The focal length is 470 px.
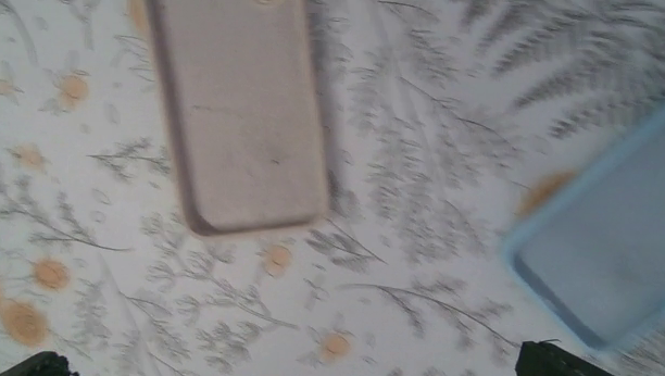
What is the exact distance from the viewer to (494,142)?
228mm

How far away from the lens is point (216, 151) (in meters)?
0.234

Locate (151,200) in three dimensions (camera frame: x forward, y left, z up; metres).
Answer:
(0.241, 0.097, -0.007)

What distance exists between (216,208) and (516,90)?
6.10 inches

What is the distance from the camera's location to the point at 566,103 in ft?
0.732

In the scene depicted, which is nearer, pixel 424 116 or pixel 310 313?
pixel 424 116

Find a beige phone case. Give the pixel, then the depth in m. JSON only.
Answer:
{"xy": [243, 86], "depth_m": 0.228}

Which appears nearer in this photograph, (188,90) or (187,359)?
(188,90)

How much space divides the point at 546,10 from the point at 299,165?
0.130m

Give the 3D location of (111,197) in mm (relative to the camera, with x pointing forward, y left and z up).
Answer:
(242, 120, -5)

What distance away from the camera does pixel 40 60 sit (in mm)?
231

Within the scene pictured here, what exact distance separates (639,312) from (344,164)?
0.159 meters

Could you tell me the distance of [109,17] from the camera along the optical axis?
0.740 feet

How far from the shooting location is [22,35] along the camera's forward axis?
0.229 m

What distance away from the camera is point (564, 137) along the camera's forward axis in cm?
22.6

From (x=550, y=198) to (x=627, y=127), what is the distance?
0.044m

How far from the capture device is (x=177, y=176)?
238 millimetres

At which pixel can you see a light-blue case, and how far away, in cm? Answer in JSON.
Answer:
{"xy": [652, 226], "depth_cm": 23.0}
